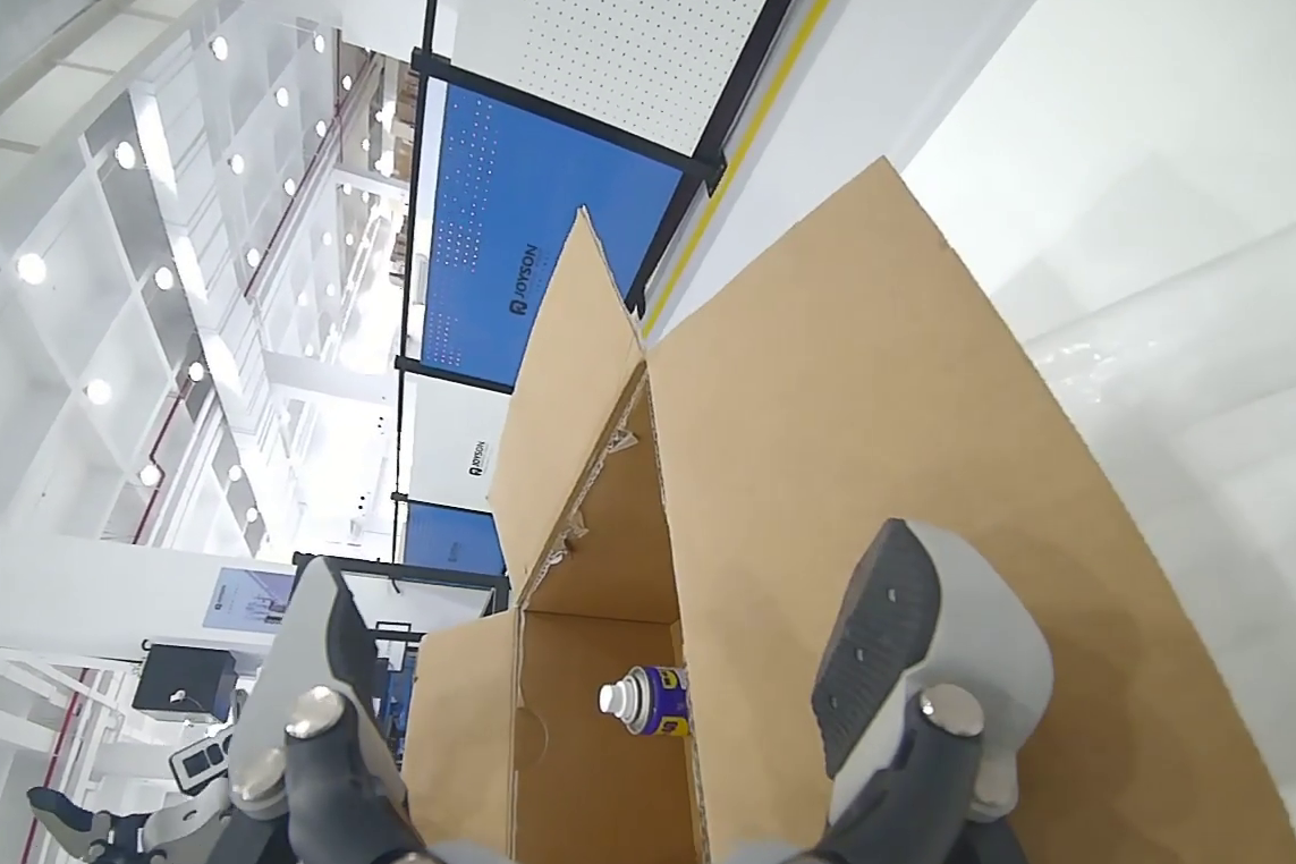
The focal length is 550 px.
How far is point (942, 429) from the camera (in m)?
0.130
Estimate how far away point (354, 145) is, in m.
5.772
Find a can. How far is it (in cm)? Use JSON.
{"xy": [644, 696], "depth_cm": 34.4}
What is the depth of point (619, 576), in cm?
44.3
